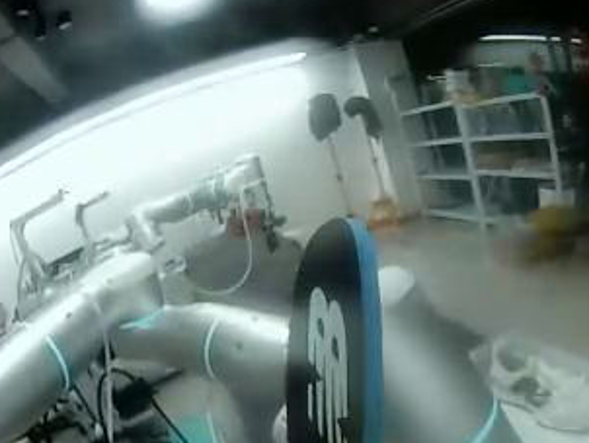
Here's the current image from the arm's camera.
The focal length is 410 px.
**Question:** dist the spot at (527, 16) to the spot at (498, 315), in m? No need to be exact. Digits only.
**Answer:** 3.2

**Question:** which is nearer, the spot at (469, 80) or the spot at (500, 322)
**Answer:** spot at (500, 322)

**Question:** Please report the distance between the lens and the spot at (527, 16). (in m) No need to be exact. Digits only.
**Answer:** 3.5

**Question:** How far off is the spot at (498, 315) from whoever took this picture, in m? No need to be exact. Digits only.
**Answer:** 2.5

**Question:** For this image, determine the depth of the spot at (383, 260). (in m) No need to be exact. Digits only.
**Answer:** 4.3

